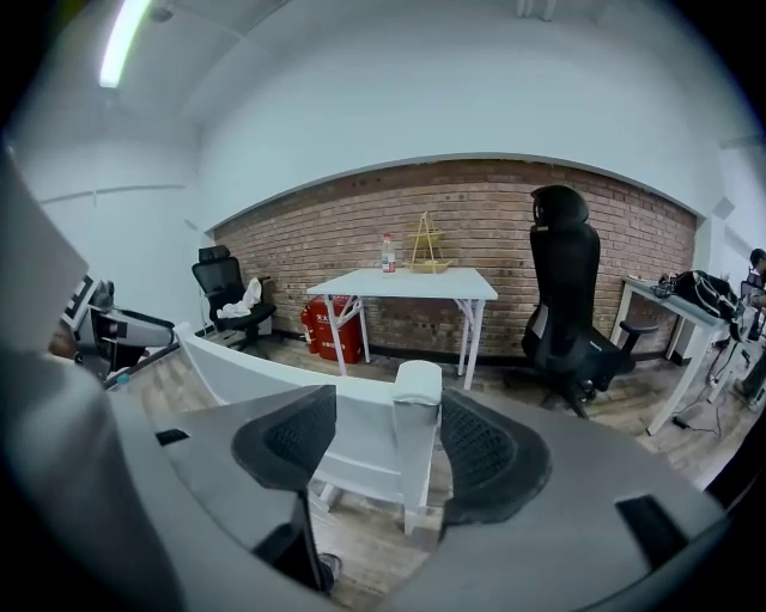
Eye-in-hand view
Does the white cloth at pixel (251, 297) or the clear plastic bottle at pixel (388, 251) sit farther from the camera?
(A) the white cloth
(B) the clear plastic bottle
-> A
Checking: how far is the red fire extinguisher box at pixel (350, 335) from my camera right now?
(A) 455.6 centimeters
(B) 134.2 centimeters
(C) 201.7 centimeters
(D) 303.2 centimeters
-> B
